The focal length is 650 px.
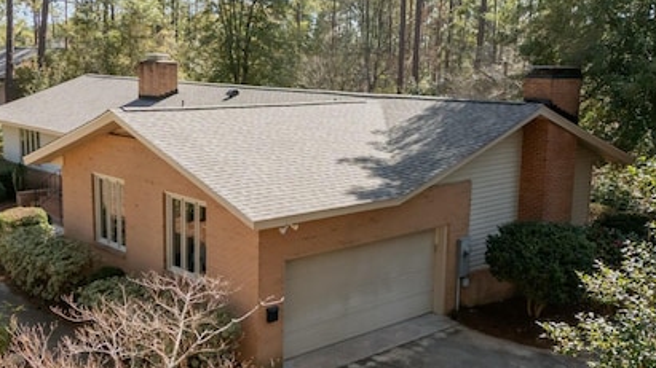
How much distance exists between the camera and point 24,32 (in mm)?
62155

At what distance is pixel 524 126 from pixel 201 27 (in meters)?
26.2

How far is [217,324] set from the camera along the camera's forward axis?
392 inches

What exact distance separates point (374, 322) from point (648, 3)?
1283cm

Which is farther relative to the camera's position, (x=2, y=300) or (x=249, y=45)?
(x=249, y=45)

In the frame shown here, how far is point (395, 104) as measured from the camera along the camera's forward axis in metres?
17.3

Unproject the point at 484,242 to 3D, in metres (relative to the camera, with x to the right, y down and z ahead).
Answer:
(3.34, 1.27, 14.21)

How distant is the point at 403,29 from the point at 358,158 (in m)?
23.9

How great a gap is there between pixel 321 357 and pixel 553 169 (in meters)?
7.16

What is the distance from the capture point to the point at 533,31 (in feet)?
71.9

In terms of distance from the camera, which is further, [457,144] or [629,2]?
[629,2]

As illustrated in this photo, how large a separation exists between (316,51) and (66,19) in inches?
594

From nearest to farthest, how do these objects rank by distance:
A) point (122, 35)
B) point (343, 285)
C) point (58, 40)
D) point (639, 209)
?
point (343, 285), point (639, 209), point (122, 35), point (58, 40)

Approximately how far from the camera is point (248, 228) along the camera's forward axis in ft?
33.3

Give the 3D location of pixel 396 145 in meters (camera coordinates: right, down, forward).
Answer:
(1.44, -0.81, 13.95)

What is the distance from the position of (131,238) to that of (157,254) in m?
1.06

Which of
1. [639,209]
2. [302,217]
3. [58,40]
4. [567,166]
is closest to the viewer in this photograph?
[302,217]

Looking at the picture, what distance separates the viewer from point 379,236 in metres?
11.8

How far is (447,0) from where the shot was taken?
162 ft

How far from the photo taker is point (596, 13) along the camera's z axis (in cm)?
1947

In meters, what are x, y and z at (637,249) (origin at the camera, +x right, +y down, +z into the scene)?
(2.71, 0.57, 5.89)

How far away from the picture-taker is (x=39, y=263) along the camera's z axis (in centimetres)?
1325

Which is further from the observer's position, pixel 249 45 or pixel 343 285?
pixel 249 45
